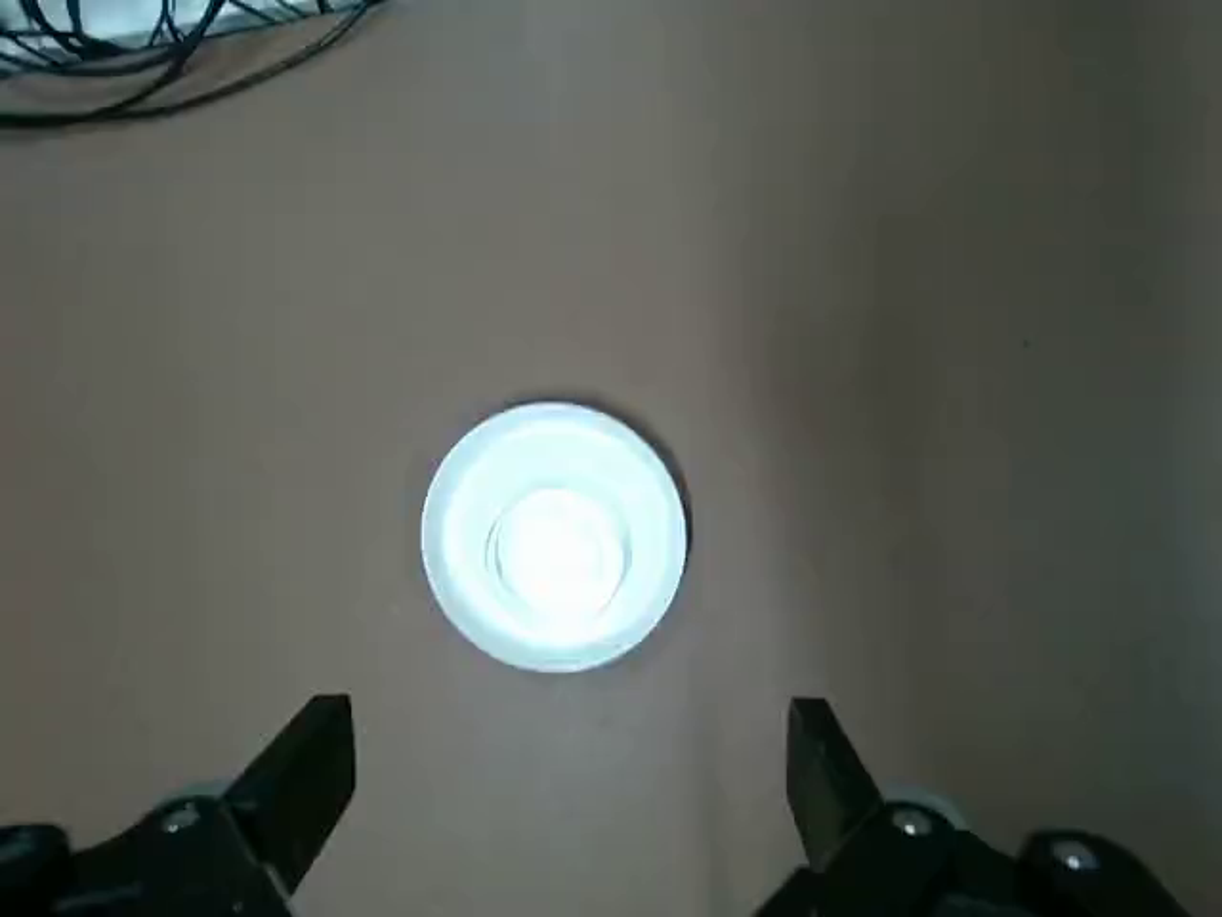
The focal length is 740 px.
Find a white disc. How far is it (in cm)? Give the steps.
Location: (554, 526)
Endpoints: (554, 404), (554, 671)
Size in the image = 671 - 404 = 267 px
Real size: about 18.6 cm
Depth = focal length * real size / size in the image = 740 * 18.6 / 267 = 51.6 cm
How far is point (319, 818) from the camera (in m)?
0.12
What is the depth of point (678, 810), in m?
0.53
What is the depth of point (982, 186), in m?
0.48
